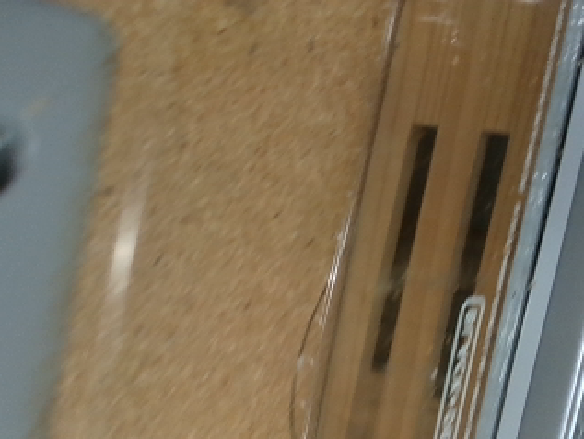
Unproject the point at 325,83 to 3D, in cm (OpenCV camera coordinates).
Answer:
(1.1, -4.3, 17.9)

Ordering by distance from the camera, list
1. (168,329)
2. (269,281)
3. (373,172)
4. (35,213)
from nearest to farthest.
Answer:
(35,213) → (168,329) → (269,281) → (373,172)

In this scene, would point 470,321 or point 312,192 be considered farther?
point 312,192

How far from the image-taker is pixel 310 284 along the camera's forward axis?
0.20 metres

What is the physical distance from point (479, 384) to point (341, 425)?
0.197ft

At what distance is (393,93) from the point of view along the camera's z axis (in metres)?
0.20

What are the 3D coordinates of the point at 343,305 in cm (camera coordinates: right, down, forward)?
(1.9, 3.2, 20.8)

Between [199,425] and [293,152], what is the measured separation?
87 millimetres

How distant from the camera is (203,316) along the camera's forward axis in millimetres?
161

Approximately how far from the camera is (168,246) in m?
0.15

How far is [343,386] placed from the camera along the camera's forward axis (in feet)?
0.68

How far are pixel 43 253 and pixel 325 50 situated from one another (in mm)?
139

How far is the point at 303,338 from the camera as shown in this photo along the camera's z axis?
201mm

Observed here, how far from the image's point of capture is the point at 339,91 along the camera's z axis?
0.18m

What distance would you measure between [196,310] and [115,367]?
0.03 metres

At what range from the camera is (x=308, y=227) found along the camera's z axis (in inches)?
7.45

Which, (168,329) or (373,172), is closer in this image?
(168,329)

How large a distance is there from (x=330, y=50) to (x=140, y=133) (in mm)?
73

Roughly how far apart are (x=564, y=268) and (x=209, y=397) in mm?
114

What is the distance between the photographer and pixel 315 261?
19.7 centimetres

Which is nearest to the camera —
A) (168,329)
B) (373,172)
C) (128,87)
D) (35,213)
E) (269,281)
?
(35,213)

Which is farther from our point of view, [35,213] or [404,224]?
[404,224]

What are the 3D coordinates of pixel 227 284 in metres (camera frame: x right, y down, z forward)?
(-0.019, 0.019, 0.166)
